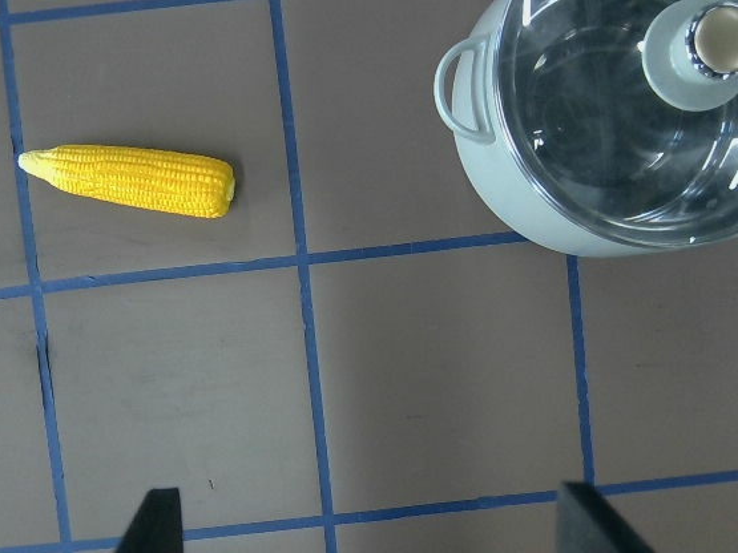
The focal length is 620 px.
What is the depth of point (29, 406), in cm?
55.0
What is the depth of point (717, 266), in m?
0.548
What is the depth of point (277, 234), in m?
0.546
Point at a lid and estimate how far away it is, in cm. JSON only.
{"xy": [618, 53], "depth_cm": 49.7}
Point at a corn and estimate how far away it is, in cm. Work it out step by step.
Position in the image: (154, 180)
Endpoints: (19, 158), (233, 191)
Size in the image = sqrt((233 - 19)**2 + (191 - 158)**2) = 217 px
Actual size ~ 18.4 cm
Depth = focal length * actual size / size in the image = 620 * 18.4 / 217 = 52.6 cm
